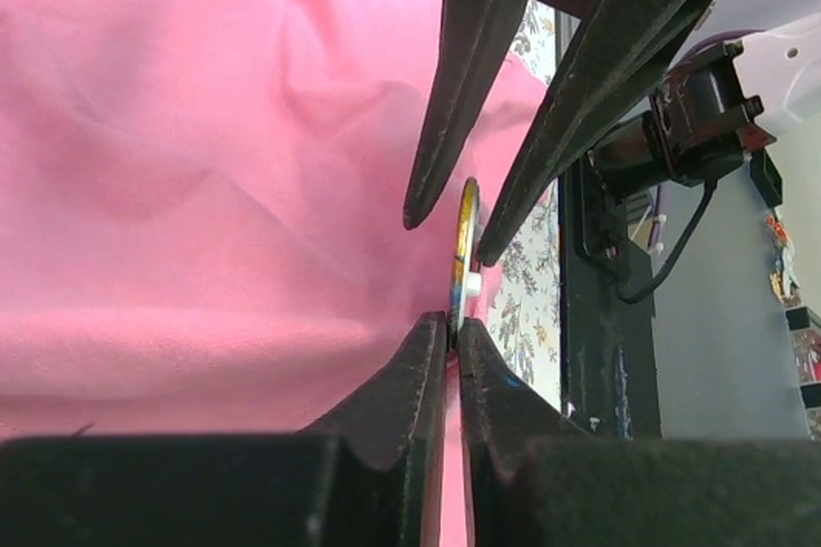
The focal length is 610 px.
Input: Can you tell how far the pink fabric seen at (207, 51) is from the camera? Use inches. Round it. Tell me briefly.
Output: Close to 11 inches.
Input: left or right of the gripper, the pink fabric? Tell me briefly.
Output: My answer: left.
